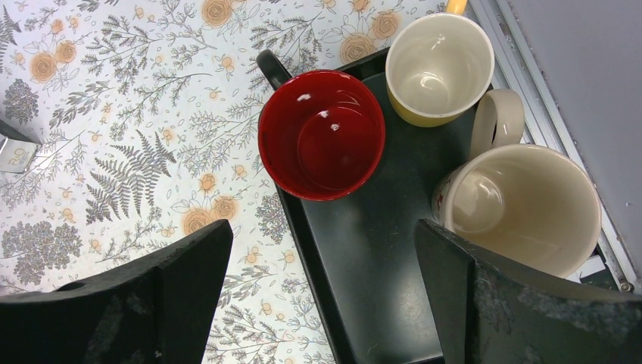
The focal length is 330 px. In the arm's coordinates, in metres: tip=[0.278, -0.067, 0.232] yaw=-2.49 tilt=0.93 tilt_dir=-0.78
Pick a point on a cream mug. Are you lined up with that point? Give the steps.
Cream mug: pixel (523, 205)
Where the gripper would land if lowered straight down: (362, 210)
Gap right in the image ≈ 0.148 m
Gap up in the image ≈ 0.005 m
Image right, in the arm's axes = (cos(yaw), sin(yaw)) = (cos(-2.49), sin(-2.49)) = (-0.795, -0.606)
Image up, in the arm's axes = (-sin(yaw), cos(yaw)) = (0.606, -0.795)
Move = gap right × image right + gap up × image up = 0.148 × (-0.795, -0.606) + 0.005 × (0.606, -0.795) = (-0.115, -0.094) m
Target = tip + move = (0.278, -0.067) + (-0.115, -0.094) = (0.163, -0.161) m
Length of the move = √((-0.115)² + (-0.094)²) = 0.149 m
Lined up (within 0.02 m)? 0.149 ≥ 0.02, so no
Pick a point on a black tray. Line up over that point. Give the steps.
Black tray: pixel (364, 258)
Where the gripper would land if lowered straight down: (362, 210)
Gap right in the image ≈ 0.002 m
Gap up in the image ≈ -0.054 m
Image right, in the arm's axes = (cos(yaw), sin(yaw)) = (cos(-2.49), sin(-2.49)) = (-0.795, -0.606)
Image up, in the arm's axes = (-sin(yaw), cos(yaw)) = (0.606, -0.795)
Move = gap right × image right + gap up × image up = 0.002 × (-0.795, -0.606) + (-0.054) × (0.606, -0.795) = (-0.034, 0.042) m
Target = tip + move = (0.278, -0.067) + (-0.034, 0.042) = (0.244, -0.025) m
Length of the move = √((-0.034)² + 0.042²) = 0.054 m
Lined up to begin with (within 0.02 m)? 0.054 ≥ 0.02, so no
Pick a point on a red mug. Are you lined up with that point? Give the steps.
Red mug: pixel (321, 133)
Where the gripper would land if lowered straight down: (362, 210)
Gap right in the image ≈ -0.044 m
Gap up in the image ≈ 0.086 m
Image right, in the arm's axes = (cos(yaw), sin(yaw)) = (cos(-2.49), sin(-2.49)) = (-0.795, -0.606)
Image up, in the arm's axes = (-sin(yaw), cos(yaw)) = (0.606, -0.795)
Move = gap right × image right + gap up × image up = -0.044 × (-0.795, -0.606) + 0.086 × (0.606, -0.795) = (0.087, -0.042) m
Target = tip + move = (0.278, -0.067) + (0.087, -0.042) = (0.365, -0.109) m
Length of the move = √(0.087² + (-0.042)²) = 0.097 m
Lined up (within 0.02 m)? 0.097 ≥ 0.02, so no
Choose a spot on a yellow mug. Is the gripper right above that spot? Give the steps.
Yellow mug: pixel (439, 68)
Where the gripper would land if lowered straight down: (362, 210)
Gap right in the image ≈ 0.081 m
Gap up in the image ≈ 0.142 m
Image right, in the arm's axes = (cos(yaw), sin(yaw)) = (cos(-2.49), sin(-2.49)) = (-0.795, -0.606)
Image up, in the arm's axes = (-sin(yaw), cos(yaw)) = (0.606, -0.795)
Move = gap right × image right + gap up × image up = 0.081 × (-0.795, -0.606) + 0.142 × (0.606, -0.795) = (0.022, -0.162) m
Target = tip + move = (0.278, -0.067) + (0.022, -0.162) = (0.300, -0.229) m
Length of the move = √(0.022² + (-0.162)²) = 0.163 m
Lined up (within 0.02 m)? 0.163 ≥ 0.02, so no
